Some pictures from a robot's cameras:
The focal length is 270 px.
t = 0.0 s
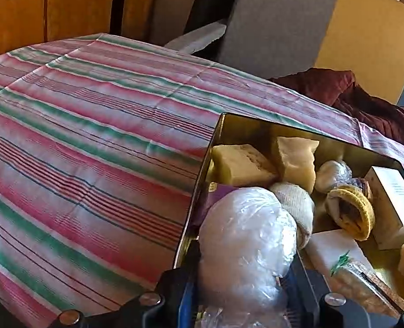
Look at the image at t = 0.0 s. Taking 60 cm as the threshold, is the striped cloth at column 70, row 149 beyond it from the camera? No
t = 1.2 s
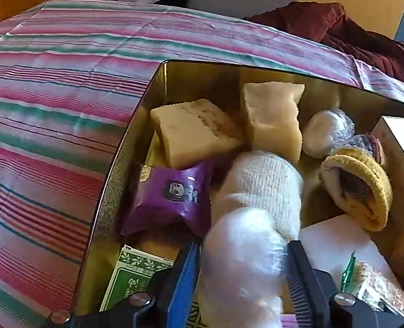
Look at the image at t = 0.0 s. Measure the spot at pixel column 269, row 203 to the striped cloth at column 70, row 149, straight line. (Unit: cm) About 29.9 cm.
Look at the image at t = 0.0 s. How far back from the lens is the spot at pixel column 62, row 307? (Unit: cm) The depth is 18.7 cm.
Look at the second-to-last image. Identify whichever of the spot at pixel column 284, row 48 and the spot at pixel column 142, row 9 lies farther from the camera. Farther: the spot at pixel column 142, row 9
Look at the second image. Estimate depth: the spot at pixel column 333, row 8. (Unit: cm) Its depth is about 48.4 cm.
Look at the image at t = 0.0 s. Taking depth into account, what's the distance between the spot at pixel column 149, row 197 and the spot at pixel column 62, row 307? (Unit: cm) About 14.8 cm apart.
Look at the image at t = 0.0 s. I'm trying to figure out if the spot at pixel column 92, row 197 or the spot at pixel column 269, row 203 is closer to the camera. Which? The spot at pixel column 269, row 203, it seems.
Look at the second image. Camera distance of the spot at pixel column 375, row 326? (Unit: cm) 5.5 cm from the camera.
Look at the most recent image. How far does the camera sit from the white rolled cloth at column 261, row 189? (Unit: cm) I'd estimate 15.7 cm.
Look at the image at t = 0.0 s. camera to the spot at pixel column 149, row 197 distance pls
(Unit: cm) It's roughly 29.2 cm from the lens.
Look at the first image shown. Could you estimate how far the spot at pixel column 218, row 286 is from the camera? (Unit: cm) Around 9.7 cm.
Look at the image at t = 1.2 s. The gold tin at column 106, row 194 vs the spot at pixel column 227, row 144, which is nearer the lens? That's the gold tin at column 106, row 194.
